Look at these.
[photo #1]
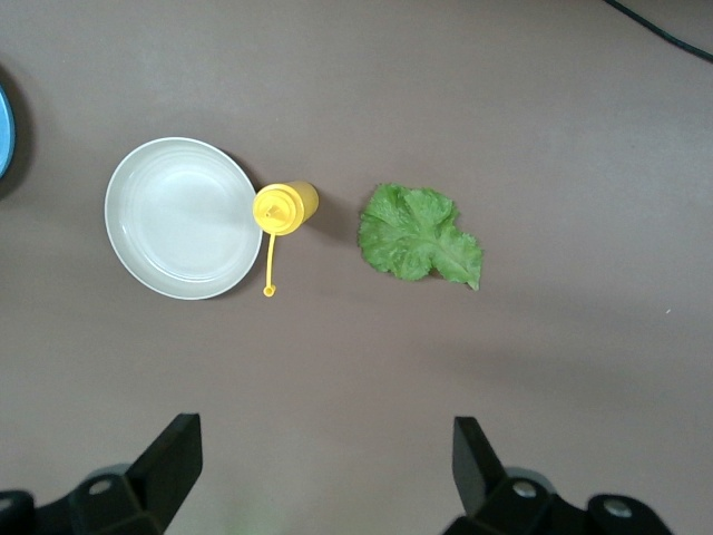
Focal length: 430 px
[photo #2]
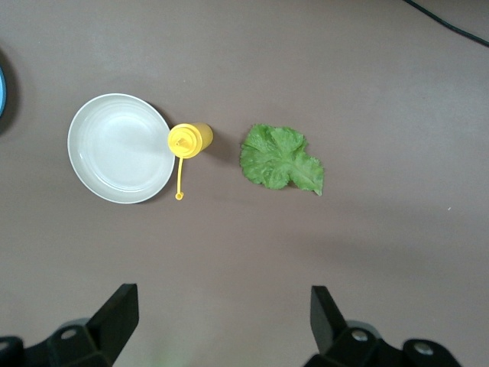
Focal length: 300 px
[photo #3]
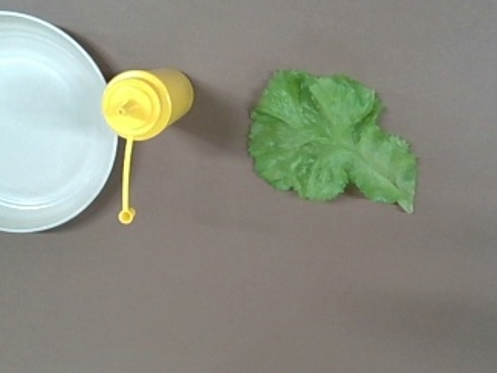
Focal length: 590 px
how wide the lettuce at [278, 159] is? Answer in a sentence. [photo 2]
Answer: Edge to edge, the lettuce at [278, 159] spans 5.8 in.
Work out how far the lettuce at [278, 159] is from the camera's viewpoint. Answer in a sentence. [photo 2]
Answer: From the look of it, the lettuce at [278, 159] is 20.8 in from the camera.
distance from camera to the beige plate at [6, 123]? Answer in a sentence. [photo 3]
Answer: The depth of the beige plate at [6, 123] is 21.5 in.
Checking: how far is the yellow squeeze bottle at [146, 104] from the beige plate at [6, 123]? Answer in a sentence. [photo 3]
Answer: The straight-line distance between the yellow squeeze bottle at [146, 104] and the beige plate at [6, 123] is 8.8 in.
